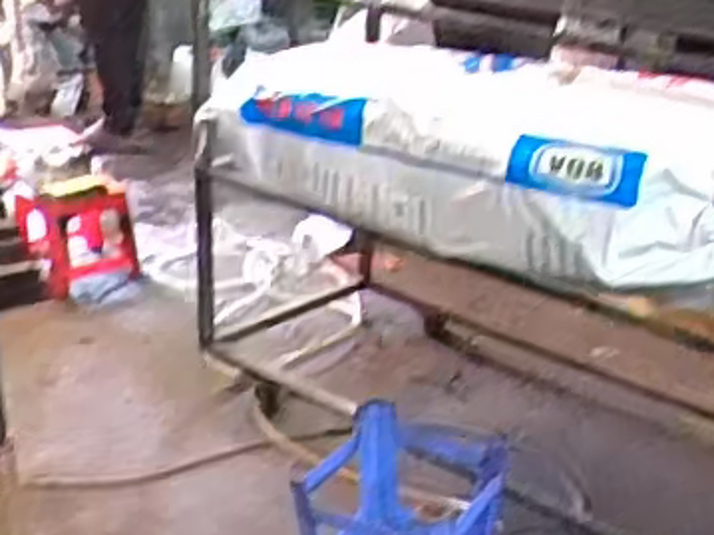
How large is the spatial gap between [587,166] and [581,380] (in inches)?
40.47

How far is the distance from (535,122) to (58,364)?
5.080ft

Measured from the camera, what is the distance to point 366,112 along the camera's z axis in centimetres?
186.9

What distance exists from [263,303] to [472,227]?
1253 mm

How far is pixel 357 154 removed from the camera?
191.4 centimetres

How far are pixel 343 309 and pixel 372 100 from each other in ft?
3.43

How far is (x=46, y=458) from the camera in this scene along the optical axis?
2.25m

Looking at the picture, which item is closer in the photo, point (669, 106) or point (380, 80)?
point (669, 106)

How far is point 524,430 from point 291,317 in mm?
750

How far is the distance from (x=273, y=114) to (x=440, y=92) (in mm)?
326

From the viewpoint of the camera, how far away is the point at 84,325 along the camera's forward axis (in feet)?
9.45

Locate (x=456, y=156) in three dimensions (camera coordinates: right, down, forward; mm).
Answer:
(157, -176, 1773)

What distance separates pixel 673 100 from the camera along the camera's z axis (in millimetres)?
1637

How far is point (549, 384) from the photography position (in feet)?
8.38

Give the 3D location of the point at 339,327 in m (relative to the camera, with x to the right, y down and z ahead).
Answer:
(-0.044, 0.147, 2.784)

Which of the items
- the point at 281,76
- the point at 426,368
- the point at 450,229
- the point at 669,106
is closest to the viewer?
the point at 669,106

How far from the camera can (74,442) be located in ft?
7.57

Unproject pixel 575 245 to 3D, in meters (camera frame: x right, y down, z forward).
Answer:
(0.323, -0.032, 1.653)

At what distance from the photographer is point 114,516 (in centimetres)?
210.7

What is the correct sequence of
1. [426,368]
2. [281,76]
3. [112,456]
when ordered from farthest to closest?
[426,368] → [112,456] → [281,76]

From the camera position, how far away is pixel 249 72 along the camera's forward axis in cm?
204.7

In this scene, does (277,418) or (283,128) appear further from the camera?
(277,418)
